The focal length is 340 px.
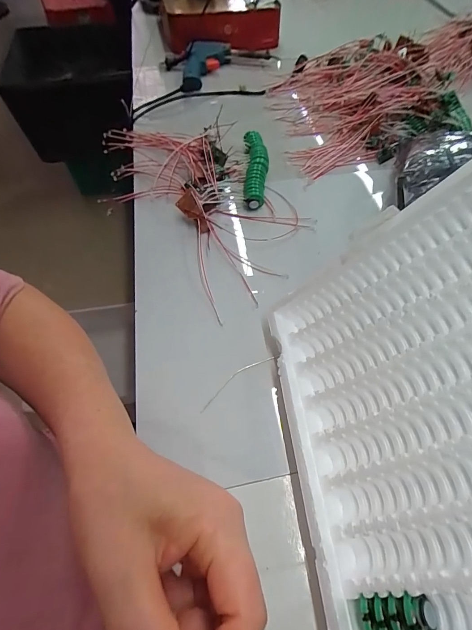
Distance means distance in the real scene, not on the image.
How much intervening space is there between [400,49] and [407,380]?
612 millimetres

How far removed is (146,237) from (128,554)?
398 millimetres

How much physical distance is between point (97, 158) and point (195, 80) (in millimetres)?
931

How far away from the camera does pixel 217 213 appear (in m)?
0.466

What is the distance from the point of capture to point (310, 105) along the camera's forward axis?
60.1cm

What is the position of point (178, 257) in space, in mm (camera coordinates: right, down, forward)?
(-71, -72, 442)

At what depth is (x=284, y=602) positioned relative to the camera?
23.4 centimetres

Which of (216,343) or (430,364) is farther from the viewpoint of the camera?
(216,343)

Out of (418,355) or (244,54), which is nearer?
(418,355)

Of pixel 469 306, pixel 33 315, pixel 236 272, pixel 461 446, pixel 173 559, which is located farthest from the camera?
pixel 236 272

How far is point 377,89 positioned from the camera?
1.827ft

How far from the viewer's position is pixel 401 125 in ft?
1.736

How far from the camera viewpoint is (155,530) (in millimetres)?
148

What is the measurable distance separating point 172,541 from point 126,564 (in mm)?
20

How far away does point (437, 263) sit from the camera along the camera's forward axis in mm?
243

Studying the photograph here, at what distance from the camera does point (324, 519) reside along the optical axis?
239 mm

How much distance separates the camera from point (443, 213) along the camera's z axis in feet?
0.813

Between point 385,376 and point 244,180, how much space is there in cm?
34.8

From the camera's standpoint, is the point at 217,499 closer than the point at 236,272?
Yes

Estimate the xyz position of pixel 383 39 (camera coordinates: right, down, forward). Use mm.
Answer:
(259, -479, 585)

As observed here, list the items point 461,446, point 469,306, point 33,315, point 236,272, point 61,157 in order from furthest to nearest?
point 61,157 → point 236,272 → point 33,315 → point 469,306 → point 461,446

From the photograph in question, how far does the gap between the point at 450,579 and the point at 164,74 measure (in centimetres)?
89.1

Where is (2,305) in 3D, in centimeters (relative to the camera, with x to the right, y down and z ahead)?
(-18.0, -0.6, 28.4)
